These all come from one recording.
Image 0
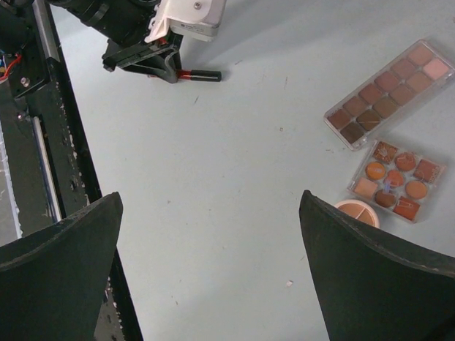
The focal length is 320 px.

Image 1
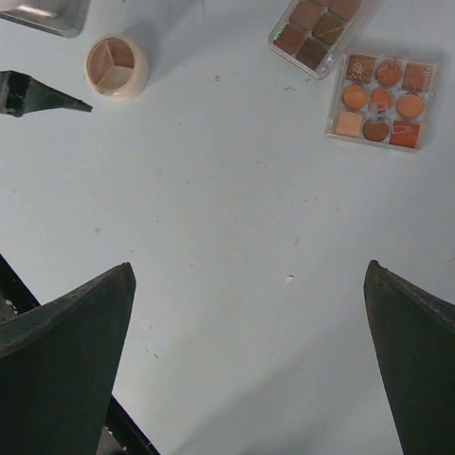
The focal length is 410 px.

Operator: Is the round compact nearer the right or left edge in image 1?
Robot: left
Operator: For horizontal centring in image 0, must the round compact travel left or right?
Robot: left
